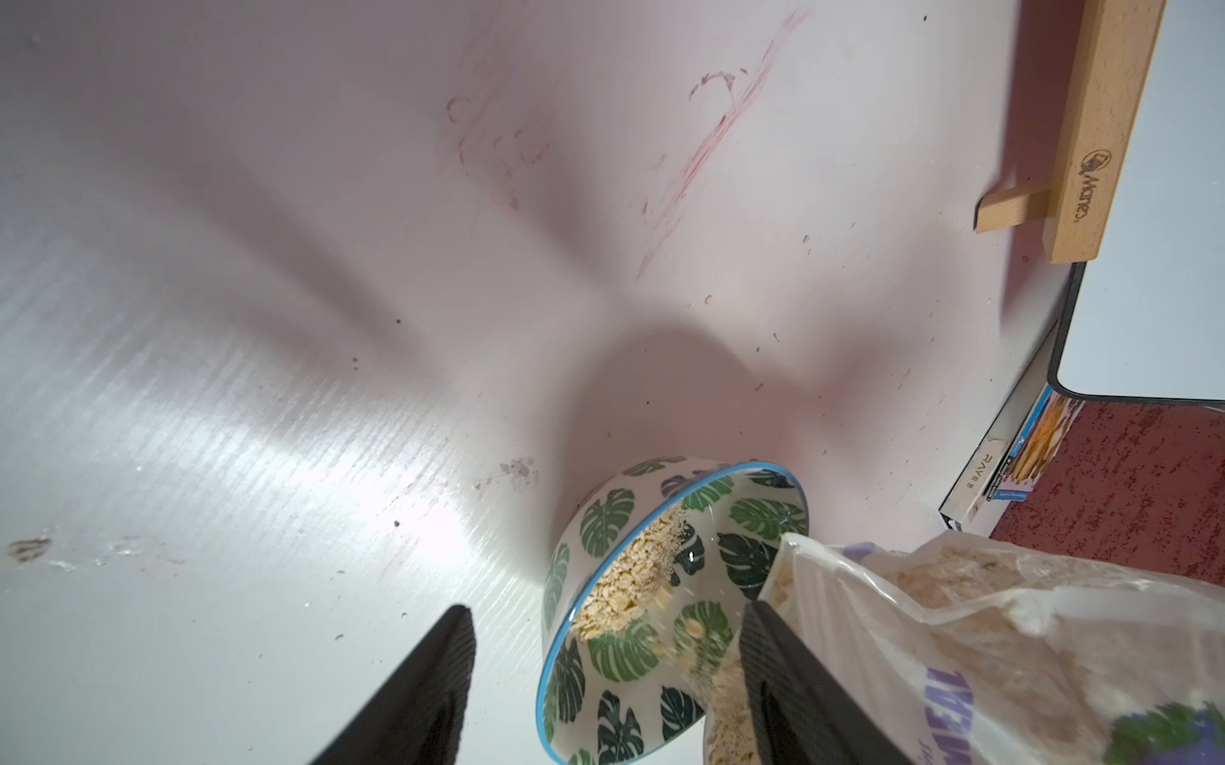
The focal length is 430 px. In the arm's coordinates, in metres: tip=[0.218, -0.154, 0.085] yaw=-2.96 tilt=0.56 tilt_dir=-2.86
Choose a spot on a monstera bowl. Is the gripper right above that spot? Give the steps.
Monstera bowl: at (614, 699)
Spot straight below the gripper: (496, 456)
Offset right in the image ~ 0.025 m
Offset up in the image ~ -0.097 m
Image right, in the arm's axes = (cos(yaw), sin(yaw)) = (cos(-2.96), sin(-2.96)) = (-0.984, -0.181)
Image up, in the arm's axes = (-sin(yaw), cos(yaw)) = (0.181, -0.984)
Move = offset right * image right + offset up * image up = 0.025 * (-0.984, -0.181) + (-0.097) * (0.181, -0.984) = (-0.042, 0.091) m
Goal = tip + move = (0.218, -0.154) + (-0.042, 0.091) = (0.176, -0.063) m
Distance to move = sqrt((-0.042)**2 + 0.091**2) = 0.100 m
Lined up (within 0.02 m)? 0.100 >= 0.02, so no
